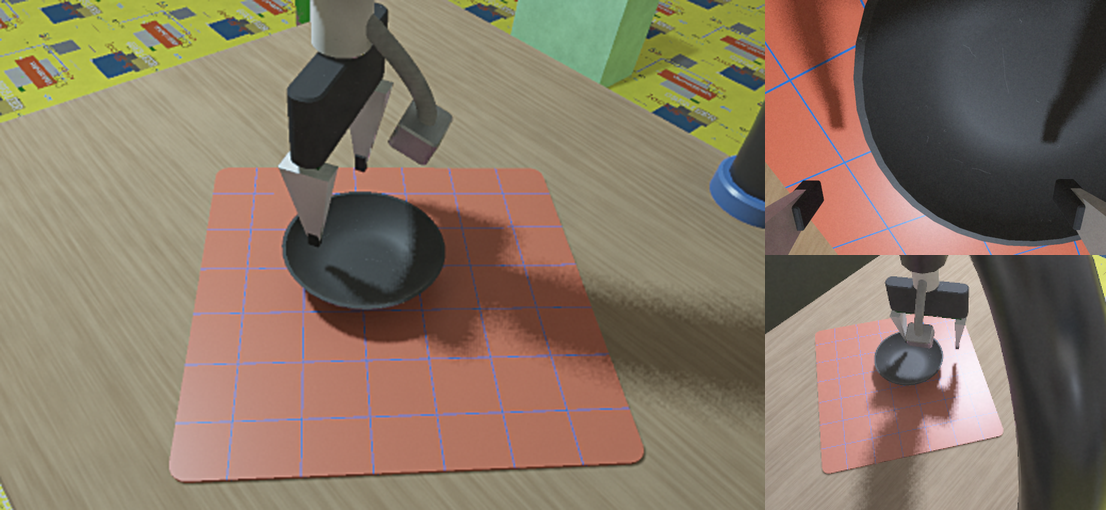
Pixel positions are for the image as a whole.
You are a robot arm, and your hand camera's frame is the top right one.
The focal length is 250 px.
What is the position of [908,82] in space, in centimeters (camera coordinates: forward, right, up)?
(10.1, -1.1, 1.8)

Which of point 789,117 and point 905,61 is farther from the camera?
point 789,117

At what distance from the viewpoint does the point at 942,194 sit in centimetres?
10.9

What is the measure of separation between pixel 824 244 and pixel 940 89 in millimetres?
121

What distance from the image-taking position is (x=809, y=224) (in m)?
0.15

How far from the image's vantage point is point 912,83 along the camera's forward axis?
0.335 feet

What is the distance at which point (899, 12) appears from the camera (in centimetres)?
8.4

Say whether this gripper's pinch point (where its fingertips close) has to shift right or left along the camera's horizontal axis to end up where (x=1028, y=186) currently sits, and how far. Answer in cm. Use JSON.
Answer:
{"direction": "right", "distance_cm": 4.2}

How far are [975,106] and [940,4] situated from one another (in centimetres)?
4.4

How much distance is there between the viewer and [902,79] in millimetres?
99

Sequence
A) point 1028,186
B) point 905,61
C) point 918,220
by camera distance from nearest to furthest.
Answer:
1. point 905,61
2. point 1028,186
3. point 918,220

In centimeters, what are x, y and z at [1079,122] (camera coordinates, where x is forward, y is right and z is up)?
(11.3, 6.4, 0.2)

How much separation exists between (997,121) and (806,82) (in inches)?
3.48

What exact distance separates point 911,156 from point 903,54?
42 millimetres

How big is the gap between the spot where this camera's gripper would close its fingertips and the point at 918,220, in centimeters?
5.0

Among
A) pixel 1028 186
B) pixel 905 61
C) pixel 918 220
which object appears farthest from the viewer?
pixel 918 220

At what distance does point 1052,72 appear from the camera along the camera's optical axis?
105 millimetres

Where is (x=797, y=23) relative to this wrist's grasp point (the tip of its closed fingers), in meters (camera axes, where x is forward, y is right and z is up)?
(0.006, -0.059, 0.069)

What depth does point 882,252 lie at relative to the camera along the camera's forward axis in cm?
15.0

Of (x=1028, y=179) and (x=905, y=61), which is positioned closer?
(x=905, y=61)

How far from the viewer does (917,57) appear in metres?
0.10

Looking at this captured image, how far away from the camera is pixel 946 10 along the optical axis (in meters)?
0.09

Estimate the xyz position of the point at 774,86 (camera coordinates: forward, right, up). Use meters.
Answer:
(0.116, -0.074, 0.019)

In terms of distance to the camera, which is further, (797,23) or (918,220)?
(918,220)

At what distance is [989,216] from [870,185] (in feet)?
0.21

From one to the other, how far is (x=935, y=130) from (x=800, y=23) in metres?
0.07

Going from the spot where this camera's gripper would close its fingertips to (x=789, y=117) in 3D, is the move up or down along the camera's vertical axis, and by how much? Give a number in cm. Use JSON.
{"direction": "up", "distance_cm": 3.0}
